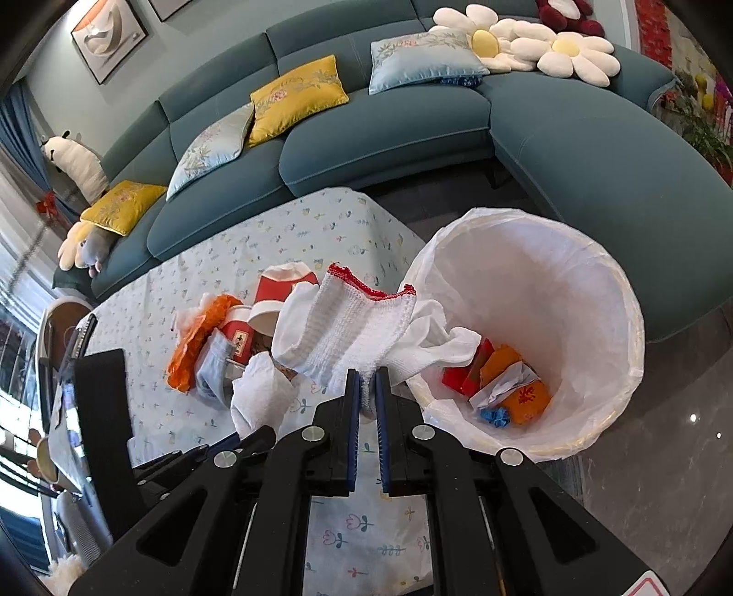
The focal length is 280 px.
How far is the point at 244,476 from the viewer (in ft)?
0.214

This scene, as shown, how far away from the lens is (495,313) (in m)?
0.392

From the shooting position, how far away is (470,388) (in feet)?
1.306

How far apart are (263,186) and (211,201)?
21.7 cm

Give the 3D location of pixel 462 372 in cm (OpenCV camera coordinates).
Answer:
(14.6, 9.9, 41.6)

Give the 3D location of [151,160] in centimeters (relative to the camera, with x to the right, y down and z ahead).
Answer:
(-125.8, -85.6, 111.6)

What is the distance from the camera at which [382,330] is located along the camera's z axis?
0.455 feet

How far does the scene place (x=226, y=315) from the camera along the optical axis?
1.015ft

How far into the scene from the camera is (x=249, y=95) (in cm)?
98.4

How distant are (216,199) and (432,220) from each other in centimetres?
77.4

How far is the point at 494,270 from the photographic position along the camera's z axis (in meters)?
0.336

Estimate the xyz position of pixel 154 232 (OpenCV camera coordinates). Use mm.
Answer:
(-901, -319, 917)

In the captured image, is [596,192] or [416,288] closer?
[416,288]

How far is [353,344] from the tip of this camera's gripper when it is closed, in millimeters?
23

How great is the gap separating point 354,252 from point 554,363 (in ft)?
1.076

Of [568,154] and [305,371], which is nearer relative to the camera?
[305,371]

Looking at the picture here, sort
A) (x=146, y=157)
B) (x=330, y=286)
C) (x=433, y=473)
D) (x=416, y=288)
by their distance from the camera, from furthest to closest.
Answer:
(x=146, y=157), (x=416, y=288), (x=330, y=286), (x=433, y=473)

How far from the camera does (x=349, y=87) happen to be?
964 mm

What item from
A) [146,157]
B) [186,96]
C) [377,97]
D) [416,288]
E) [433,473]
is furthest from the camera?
[146,157]

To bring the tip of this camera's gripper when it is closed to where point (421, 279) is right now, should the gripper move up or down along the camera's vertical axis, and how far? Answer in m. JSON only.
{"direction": "up", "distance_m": 0.064}

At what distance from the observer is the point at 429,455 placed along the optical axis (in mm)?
70

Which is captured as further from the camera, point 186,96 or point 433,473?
point 186,96

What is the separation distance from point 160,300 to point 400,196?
3.059 ft

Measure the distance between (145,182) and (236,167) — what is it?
0.927 m

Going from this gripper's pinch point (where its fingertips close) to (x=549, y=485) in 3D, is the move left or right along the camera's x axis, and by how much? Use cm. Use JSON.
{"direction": "right", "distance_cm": 4.6}

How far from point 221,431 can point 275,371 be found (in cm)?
14.4

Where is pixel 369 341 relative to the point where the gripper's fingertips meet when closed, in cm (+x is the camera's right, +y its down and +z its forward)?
(0.0, -2.0, 0.9)
